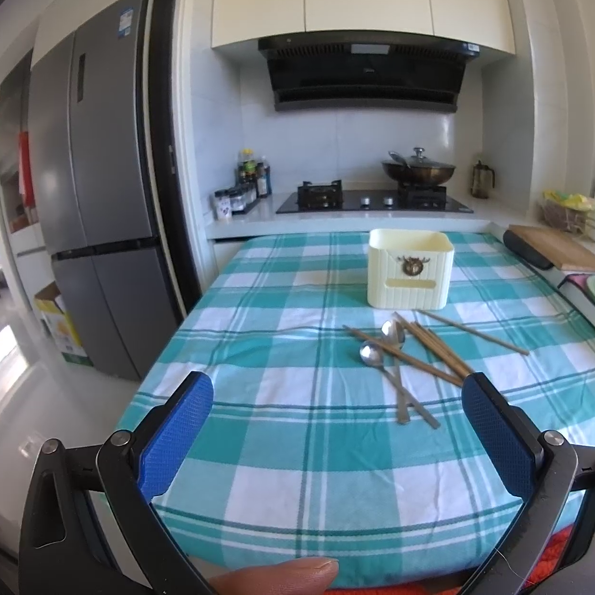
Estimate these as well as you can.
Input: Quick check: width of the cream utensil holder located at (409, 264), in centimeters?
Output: 15.6 cm
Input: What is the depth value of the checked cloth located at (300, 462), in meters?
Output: 0.294 m
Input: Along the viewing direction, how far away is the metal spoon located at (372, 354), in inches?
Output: 17.3 in
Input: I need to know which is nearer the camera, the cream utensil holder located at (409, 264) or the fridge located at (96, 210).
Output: The cream utensil holder
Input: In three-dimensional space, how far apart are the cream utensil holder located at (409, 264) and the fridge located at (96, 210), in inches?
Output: 46.6 in
